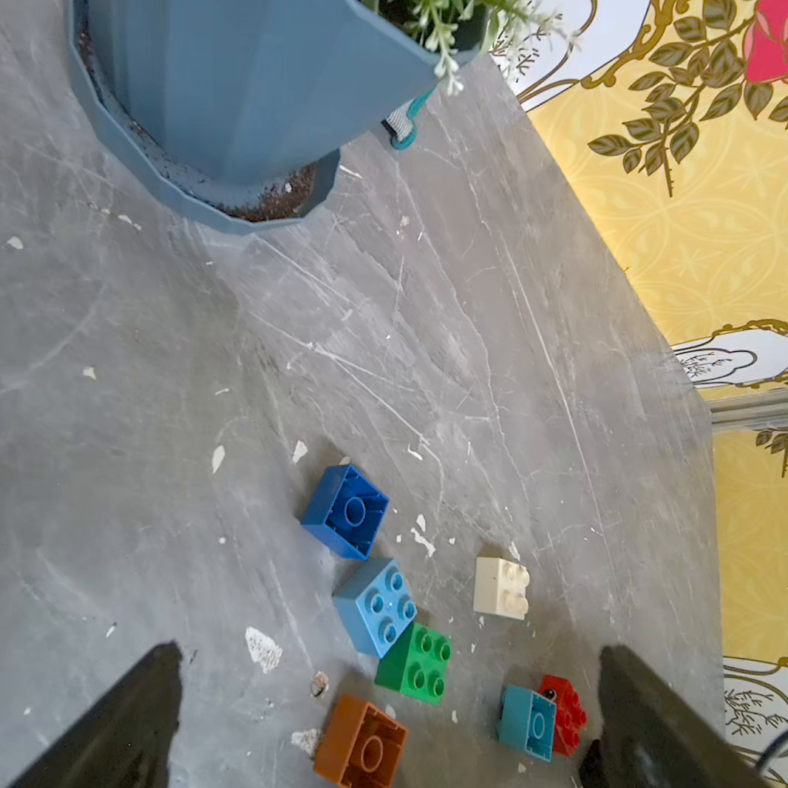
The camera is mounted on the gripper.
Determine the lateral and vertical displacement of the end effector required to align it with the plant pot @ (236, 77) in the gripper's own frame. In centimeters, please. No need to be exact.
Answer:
left: 5 centimeters and up: 10 centimeters
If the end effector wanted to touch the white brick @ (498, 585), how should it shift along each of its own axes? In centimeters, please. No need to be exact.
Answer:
right: 7 centimeters, down: 15 centimeters and forward: 16 centimeters
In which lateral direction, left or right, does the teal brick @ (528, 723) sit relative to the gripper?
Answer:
right
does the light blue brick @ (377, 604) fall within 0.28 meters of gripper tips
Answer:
yes
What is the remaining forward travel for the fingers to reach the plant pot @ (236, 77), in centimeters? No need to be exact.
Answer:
13 centimeters
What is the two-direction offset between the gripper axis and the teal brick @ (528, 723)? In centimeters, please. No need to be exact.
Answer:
right: 9 centimeters and down: 22 centimeters
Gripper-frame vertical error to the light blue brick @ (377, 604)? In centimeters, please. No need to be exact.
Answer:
down: 11 centimeters
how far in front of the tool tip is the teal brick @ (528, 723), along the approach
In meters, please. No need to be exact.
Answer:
0.12 meters
